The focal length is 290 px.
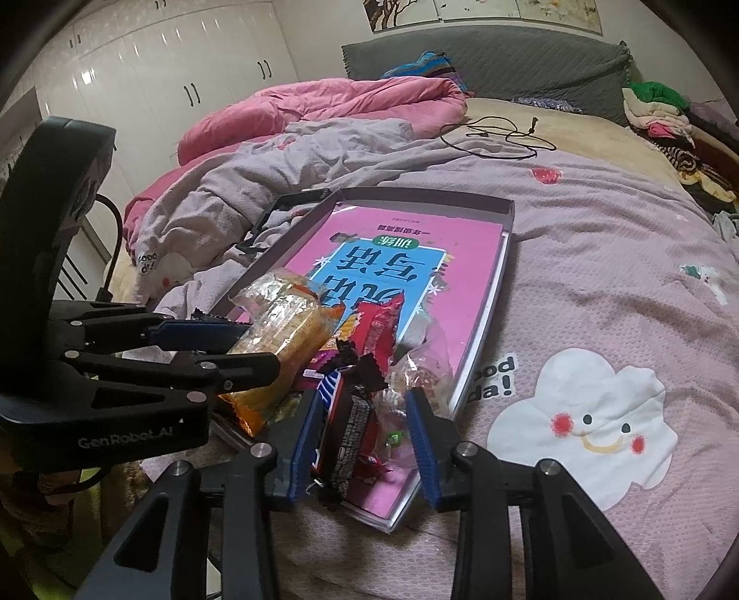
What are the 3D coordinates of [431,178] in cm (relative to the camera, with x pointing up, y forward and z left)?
(21.7, 38.0, -9.7)

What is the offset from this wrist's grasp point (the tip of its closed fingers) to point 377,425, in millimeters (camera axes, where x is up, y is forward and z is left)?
(-14, 5, -4)

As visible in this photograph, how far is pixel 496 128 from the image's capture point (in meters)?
0.636

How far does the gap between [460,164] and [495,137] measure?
33.9 cm

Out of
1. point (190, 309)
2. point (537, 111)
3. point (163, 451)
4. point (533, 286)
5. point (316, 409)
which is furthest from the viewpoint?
point (537, 111)

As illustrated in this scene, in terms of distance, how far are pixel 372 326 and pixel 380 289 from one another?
88 mm

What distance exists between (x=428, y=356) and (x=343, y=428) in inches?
2.30

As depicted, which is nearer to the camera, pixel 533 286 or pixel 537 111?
pixel 533 286

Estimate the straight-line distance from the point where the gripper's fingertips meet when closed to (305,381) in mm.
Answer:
55

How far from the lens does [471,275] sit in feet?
0.761

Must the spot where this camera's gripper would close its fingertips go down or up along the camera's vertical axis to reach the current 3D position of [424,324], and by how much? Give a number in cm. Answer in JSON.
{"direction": "up", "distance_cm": 3.5}

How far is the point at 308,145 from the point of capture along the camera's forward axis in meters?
0.468

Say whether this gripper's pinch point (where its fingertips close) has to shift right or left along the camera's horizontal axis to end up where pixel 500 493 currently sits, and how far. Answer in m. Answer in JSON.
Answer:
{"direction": "right", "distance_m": 0.033}

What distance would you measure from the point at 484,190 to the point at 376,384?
30.7cm

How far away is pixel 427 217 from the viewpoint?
30.4 centimetres

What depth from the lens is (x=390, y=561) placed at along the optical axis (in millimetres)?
112

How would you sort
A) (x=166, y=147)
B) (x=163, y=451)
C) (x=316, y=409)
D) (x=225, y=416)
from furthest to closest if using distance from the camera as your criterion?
(x=166, y=147) → (x=225, y=416) → (x=316, y=409) → (x=163, y=451)

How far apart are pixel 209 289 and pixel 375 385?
0.274 m

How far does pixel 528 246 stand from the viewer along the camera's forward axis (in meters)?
0.245

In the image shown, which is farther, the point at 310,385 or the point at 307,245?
the point at 307,245

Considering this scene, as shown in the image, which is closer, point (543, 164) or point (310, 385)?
point (310, 385)

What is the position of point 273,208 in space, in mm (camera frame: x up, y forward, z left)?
(177, 396, 143)

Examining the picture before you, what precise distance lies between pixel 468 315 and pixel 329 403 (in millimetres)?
131

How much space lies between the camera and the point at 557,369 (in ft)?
0.518

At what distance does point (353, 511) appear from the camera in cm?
11.7

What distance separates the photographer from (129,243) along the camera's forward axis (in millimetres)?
354

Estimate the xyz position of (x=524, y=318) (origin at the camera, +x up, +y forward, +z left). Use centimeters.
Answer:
(0.4, 19.3, -12.1)
